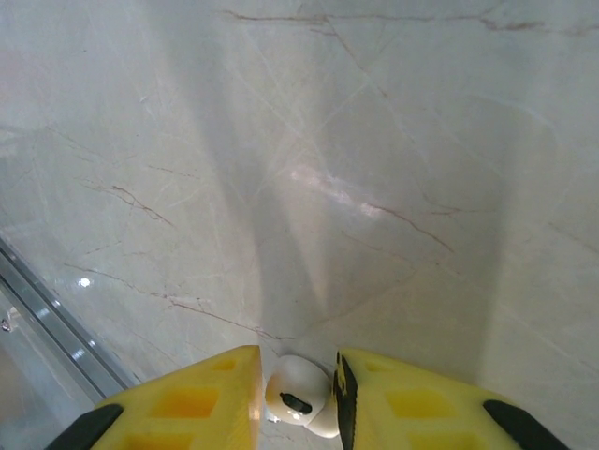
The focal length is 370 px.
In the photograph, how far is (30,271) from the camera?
21.5 centimetres

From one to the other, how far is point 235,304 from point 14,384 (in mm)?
354

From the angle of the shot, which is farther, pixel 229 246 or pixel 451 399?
pixel 229 246

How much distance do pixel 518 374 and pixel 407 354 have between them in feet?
0.069

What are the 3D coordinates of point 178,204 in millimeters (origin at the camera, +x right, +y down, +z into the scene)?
(-35, -7, 111)

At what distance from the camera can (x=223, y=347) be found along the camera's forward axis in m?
0.120

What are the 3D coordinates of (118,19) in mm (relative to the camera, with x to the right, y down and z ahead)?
(-49, -58, 102)

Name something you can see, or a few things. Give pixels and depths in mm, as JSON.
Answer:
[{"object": "counter", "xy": [374, 141], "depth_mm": 69}]

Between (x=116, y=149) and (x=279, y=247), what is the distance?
70 millimetres

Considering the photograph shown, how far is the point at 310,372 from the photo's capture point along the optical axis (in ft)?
0.311

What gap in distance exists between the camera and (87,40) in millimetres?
113

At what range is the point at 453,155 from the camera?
0.062 metres

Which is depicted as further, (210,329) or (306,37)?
(210,329)

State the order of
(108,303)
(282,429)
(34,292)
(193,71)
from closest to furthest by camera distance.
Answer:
(193,71)
(282,429)
(108,303)
(34,292)

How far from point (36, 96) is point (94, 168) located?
4.3 cm

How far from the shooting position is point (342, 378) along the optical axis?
0.084 m

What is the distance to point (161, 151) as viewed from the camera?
108 mm

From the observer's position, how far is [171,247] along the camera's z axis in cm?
12.0
